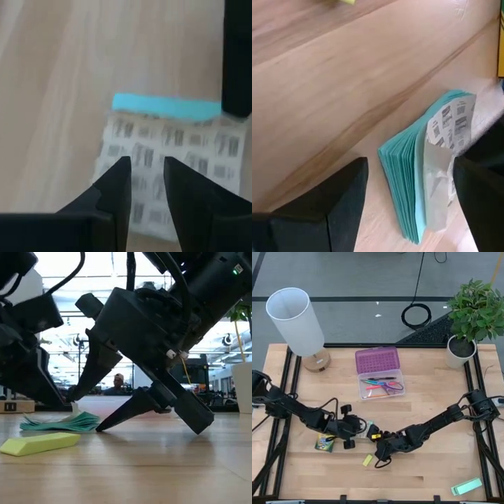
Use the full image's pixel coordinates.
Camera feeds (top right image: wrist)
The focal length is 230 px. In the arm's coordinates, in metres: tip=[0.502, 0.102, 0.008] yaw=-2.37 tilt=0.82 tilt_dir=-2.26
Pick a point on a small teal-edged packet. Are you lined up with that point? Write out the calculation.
Small teal-edged packet: pixel (418, 185)
Spot straight below the gripper: (400, 162)
Error right in the picture ≈ 0.011 m
Error up in the picture ≈ -0.016 m
Picture right, in the arm's axes = (cos(yaw), sin(yaw)) = (cos(-2.37), sin(-2.37)) = (-0.717, -0.697)
Picture up, in the arm's axes = (-sin(yaw), cos(yaw)) = (0.697, -0.717)
Move = error right × picture right + error up × picture up = 0.011 × (-0.717, -0.697) + (-0.016) × (0.697, -0.717) = (-0.019, 0.004) m
New position = tip + move = (0.502, 0.102) + (-0.019, 0.004) = (0.483, 0.106) m
Distance to move = √((-0.019)² + 0.004²) = 0.019 m
Lined up (within 0.02 m)? 0.019 < 0.02, so yes
